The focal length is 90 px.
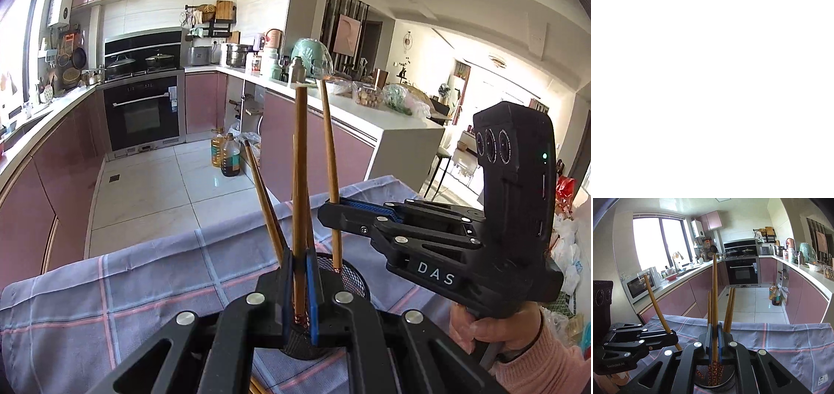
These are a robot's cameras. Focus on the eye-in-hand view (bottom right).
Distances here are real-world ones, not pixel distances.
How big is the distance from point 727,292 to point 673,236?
1.91m

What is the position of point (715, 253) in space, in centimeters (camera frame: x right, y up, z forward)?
(7.4, 127.4, 262.9)

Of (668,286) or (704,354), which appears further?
(668,286)

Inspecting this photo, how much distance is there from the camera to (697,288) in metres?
1.36

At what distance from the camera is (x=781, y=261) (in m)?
1.11

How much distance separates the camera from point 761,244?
6.814 ft

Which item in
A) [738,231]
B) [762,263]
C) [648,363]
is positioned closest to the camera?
[648,363]

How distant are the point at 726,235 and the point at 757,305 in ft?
7.08

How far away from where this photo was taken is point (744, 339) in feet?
0.85

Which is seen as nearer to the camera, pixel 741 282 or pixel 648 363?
pixel 648 363

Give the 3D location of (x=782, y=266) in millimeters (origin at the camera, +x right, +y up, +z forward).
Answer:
(1147, 519, 1222)

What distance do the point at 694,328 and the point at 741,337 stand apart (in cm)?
18.7

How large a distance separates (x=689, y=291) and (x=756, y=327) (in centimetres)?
101.9

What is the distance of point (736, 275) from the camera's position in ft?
7.65

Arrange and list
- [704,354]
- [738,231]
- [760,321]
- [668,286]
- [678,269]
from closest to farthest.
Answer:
[704,354] → [668,286] → [760,321] → [678,269] → [738,231]

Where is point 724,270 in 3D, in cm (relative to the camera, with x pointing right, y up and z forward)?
(27.6, 67.0, 235.7)

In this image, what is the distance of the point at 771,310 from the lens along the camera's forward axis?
1.36m

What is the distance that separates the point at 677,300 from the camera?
98.5cm

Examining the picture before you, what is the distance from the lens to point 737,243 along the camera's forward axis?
226.2 centimetres

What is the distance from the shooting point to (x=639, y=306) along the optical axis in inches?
22.93

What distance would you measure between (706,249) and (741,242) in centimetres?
102.6

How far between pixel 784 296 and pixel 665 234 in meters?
2.53

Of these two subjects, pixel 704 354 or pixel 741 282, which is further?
pixel 741 282
